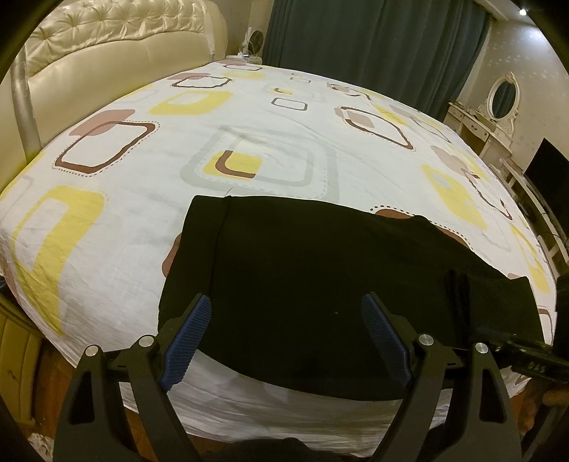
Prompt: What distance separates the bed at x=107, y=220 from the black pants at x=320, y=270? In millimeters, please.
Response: 268

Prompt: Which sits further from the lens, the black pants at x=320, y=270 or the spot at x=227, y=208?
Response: spot at x=227, y=208

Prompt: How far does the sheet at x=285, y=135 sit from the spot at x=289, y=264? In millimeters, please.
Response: 325

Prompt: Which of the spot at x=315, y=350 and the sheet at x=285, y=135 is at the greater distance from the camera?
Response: sheet at x=285, y=135

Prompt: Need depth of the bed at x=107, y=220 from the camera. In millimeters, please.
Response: 210

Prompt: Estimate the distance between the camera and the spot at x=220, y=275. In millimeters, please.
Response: 177

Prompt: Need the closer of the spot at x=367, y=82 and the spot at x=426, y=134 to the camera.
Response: spot at x=426, y=134

